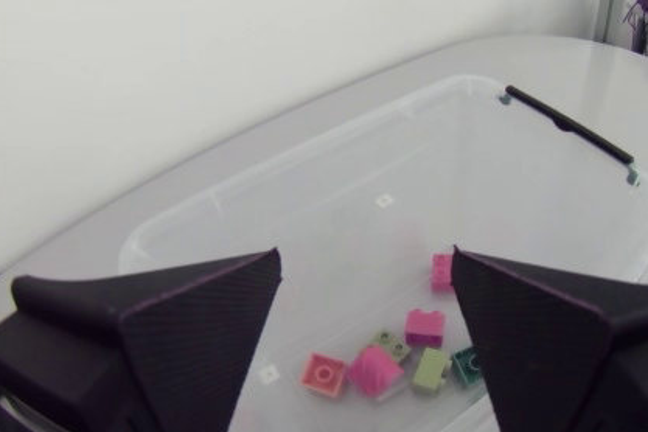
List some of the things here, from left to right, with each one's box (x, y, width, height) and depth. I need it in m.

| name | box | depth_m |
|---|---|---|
| pink toy block | [300, 353, 47, 45] | 0.249 |
| pink toy block | [347, 345, 57, 53] | 0.221 |
| coral toy block | [370, 329, 40, 35] | 0.259 |
| pink toy block | [404, 309, 40, 39] | 0.259 |
| coral toy block | [412, 348, 40, 45] | 0.235 |
| pink toy block | [430, 253, 24, 39] | 0.311 |
| coral toy block | [452, 347, 30, 40] | 0.238 |

